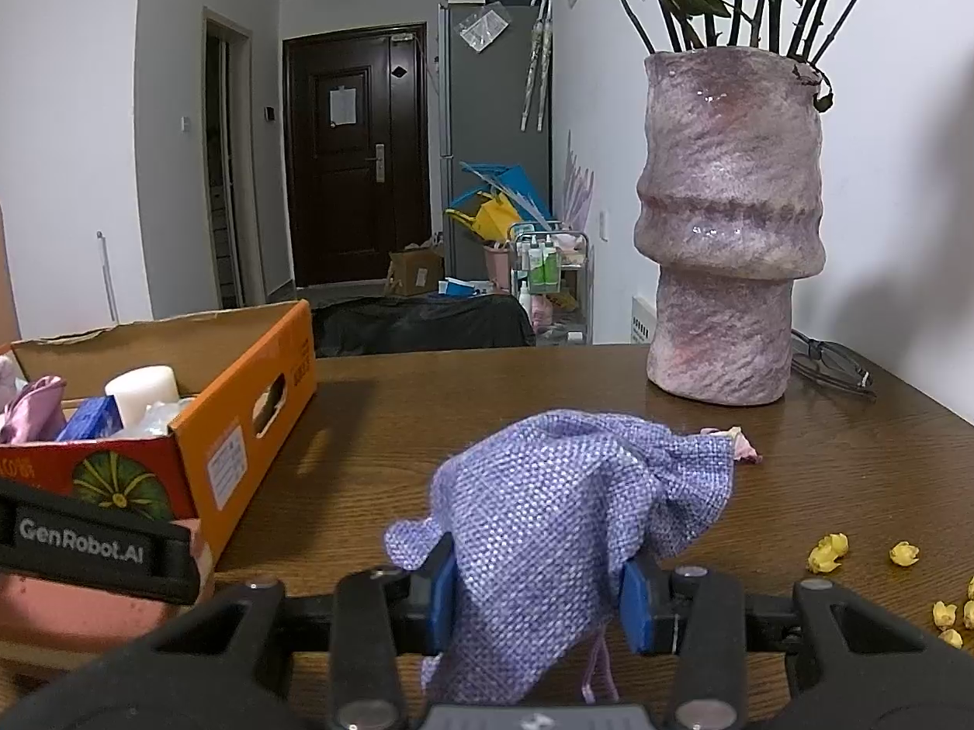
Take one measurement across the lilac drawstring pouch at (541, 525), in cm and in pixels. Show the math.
True size: about 5.1 cm
Edges: (470, 448), (614, 605)
Size in the image = sqrt((614 - 470)^2 + (605 - 448)^2) = 213 px
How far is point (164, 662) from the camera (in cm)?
5.6
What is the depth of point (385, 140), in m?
4.095
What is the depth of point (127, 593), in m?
0.110
